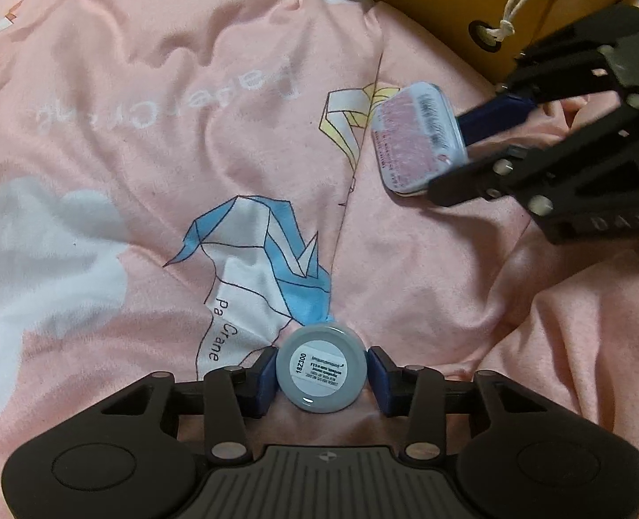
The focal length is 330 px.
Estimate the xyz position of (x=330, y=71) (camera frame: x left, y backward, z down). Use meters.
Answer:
(-0.006, -0.179, -0.115)

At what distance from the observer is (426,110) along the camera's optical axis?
14.8cm

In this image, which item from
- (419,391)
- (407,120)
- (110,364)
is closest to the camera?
(419,391)

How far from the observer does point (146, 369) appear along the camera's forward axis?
0.118 metres

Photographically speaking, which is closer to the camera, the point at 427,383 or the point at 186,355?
the point at 427,383

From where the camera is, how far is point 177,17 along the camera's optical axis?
16.6 cm

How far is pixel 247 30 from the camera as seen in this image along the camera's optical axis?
0.603ft

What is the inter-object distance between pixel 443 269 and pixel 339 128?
3.81 inches

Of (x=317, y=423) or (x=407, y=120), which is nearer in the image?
(x=317, y=423)

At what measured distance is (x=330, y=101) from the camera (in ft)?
0.584

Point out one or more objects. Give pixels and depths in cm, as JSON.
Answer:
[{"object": "case", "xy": [416, 135], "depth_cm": 15.5}, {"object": "bedspread", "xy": [148, 157], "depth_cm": 14.7}, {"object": "small grey round jar", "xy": [320, 368], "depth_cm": 13.5}]

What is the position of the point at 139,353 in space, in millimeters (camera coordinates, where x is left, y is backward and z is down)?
(77, -121, 39)

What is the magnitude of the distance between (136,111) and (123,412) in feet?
0.514

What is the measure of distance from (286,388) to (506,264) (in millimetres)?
116

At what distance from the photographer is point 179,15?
0.545 ft

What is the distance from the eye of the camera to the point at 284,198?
16.8 centimetres

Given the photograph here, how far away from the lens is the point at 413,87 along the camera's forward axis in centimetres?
15.3

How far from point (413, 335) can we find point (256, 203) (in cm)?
10.4
